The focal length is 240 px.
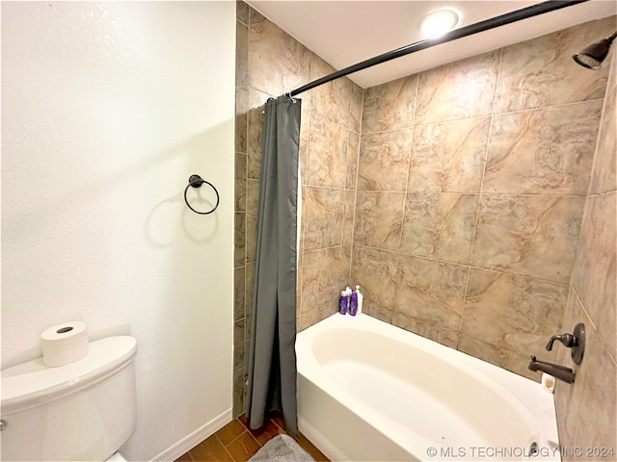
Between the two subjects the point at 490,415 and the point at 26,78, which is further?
the point at 490,415

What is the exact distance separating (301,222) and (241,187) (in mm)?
472

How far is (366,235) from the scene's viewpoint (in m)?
1.95

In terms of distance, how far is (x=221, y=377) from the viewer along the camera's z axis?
1.33 m

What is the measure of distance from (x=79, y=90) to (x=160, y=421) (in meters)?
1.40

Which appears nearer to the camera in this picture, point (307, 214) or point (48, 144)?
point (48, 144)

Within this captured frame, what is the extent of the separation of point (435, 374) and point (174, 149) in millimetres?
1984

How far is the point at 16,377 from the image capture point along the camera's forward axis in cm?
71

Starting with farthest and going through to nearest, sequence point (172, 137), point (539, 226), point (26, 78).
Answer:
point (539, 226), point (172, 137), point (26, 78)

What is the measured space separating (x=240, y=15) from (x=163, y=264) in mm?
1207

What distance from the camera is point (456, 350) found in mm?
1591

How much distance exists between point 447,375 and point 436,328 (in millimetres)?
280

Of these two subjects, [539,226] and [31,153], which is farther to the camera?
[539,226]

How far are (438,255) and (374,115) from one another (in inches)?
44.6

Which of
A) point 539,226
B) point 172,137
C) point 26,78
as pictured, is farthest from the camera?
point 539,226

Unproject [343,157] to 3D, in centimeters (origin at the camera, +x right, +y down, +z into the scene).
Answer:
(26, -55, 180)

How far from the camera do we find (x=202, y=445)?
1285 millimetres

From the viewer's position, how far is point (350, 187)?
6.25 feet

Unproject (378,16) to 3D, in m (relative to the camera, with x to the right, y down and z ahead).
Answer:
(0.34, -1.03, 1.15)

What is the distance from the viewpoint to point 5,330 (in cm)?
73

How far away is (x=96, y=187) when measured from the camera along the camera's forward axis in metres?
0.85

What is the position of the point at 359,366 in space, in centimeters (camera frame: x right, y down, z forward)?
(39, 104, 184)

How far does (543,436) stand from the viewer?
1039mm
